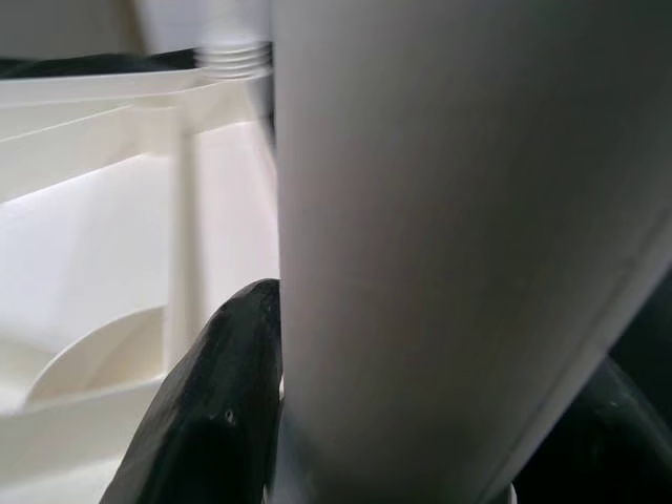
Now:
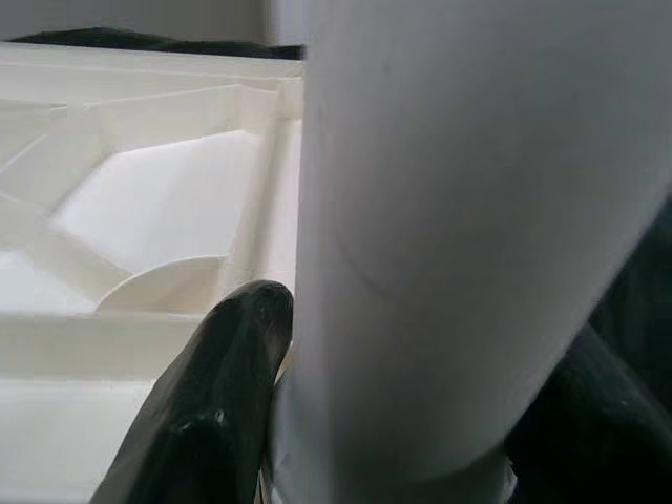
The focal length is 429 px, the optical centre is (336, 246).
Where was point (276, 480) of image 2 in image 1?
out of view
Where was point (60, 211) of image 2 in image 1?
out of view
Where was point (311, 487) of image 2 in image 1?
out of view
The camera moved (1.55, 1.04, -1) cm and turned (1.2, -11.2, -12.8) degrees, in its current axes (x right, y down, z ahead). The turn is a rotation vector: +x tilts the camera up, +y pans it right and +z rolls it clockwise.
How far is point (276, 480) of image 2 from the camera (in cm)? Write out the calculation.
Same point in image 1: out of view, so can't triangulate
Depth by eye: about 6.6 cm
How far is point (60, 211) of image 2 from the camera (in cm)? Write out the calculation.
Same point in image 1: out of view, so can't triangulate
Depth by eye: about 25.8 cm
